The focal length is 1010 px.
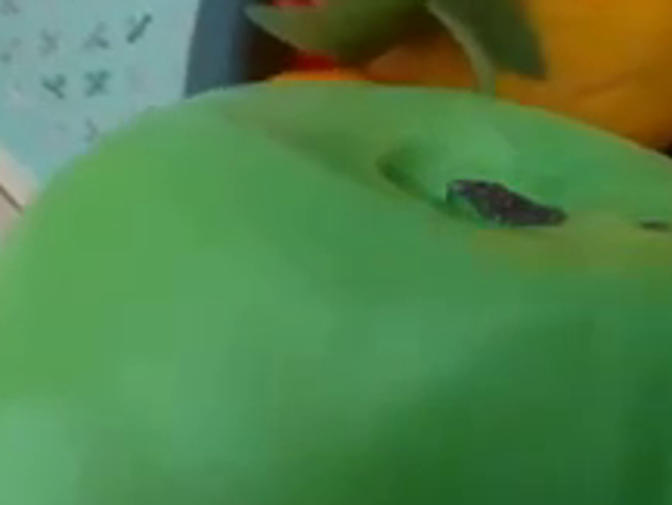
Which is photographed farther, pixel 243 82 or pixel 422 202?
pixel 243 82

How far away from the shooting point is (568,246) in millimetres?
72

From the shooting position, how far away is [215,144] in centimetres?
7.8

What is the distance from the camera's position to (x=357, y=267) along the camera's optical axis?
0.217 ft

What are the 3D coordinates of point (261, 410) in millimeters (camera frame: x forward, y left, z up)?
(61, 5, -10)

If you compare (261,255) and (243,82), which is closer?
(261,255)

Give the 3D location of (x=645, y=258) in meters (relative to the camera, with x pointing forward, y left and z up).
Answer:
(0.072, -0.021, -0.001)

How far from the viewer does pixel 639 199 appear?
83 mm

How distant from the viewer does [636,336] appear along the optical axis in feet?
0.218

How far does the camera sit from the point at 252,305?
6.5 cm

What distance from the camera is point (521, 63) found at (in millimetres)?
130

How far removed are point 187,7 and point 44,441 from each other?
0.180 metres

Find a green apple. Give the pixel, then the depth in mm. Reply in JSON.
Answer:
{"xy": [376, 472], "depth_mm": 60}

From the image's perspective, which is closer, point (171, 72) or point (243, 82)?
point (243, 82)

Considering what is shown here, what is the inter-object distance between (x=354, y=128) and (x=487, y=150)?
0.44 inches

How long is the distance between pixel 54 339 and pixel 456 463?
0.028m

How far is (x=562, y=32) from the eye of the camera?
0.429 feet
